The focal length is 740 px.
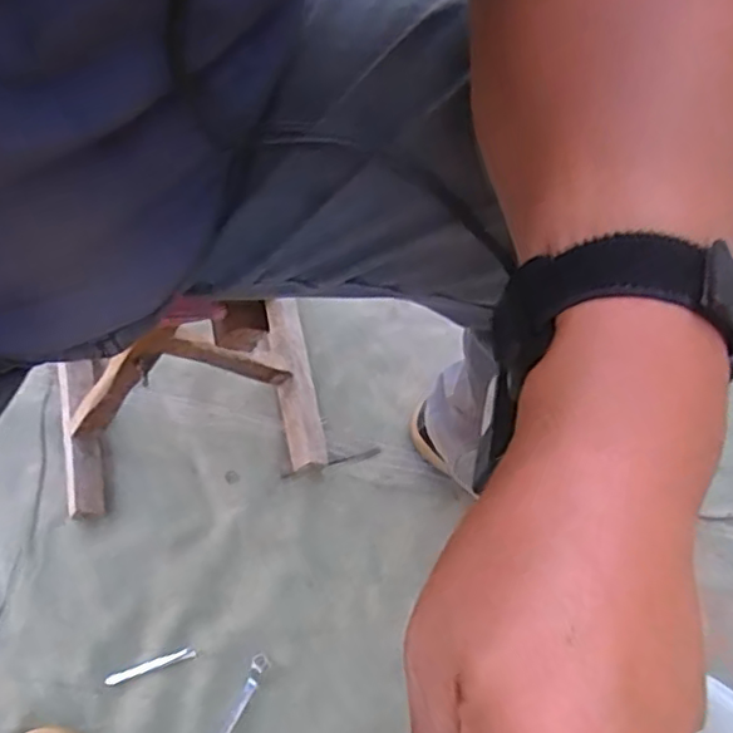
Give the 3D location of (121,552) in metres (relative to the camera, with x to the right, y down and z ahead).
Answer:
(-0.244, 0.188, 0.723)

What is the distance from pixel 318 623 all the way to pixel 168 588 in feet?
0.500

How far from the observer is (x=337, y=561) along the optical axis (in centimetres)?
71.2

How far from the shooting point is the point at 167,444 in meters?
0.781

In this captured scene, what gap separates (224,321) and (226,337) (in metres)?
0.010

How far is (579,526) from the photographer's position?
18.4 cm

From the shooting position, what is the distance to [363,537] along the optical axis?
2.371 feet

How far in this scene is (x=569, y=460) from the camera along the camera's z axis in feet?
0.631

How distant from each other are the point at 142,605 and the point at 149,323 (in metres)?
0.387

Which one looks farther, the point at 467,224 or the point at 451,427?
the point at 451,427

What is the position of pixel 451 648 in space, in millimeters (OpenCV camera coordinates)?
(22, 72, 180)

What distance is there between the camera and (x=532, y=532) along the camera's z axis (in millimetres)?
188

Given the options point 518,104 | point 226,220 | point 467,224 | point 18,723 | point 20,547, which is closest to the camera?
point 518,104

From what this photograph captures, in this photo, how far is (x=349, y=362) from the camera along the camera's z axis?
2.687ft

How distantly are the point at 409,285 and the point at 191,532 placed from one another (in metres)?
0.443

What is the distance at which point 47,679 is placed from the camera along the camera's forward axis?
0.664 m

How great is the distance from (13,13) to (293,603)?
23.11 inches

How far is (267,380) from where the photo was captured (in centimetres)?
77.8

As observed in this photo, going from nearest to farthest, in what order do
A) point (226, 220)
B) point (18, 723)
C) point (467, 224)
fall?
1. point (467, 224)
2. point (226, 220)
3. point (18, 723)

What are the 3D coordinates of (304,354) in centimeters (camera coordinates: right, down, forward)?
(-6.6, -0.9, 80.9)

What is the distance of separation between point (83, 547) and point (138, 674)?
140mm

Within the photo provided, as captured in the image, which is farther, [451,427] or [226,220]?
[451,427]

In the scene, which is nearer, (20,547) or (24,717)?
(24,717)
